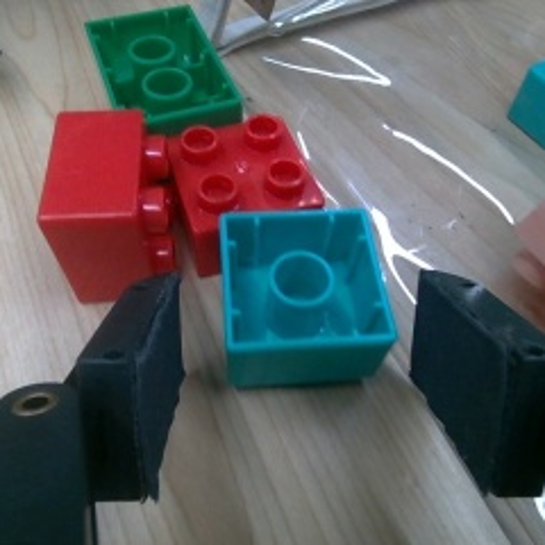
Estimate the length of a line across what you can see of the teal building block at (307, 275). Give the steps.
Real size ≈ 3.6 cm
Opposite edges: (304, 212), (313, 383)
Size in the image = sqrt((313 - 304)^2 + (383 - 212)^2) = 171 px
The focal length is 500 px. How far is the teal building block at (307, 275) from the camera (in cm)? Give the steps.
Distance from the camera = focal length * real size / size in the image = 500 * 3.6 / 171 = 10.5 cm
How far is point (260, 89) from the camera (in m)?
0.163
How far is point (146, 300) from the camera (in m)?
0.079
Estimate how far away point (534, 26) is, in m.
0.187
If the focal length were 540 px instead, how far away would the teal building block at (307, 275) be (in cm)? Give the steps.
Distance from the camera = focal length * real size / size in the image = 540 * 3.6 / 171 = 11.4 cm
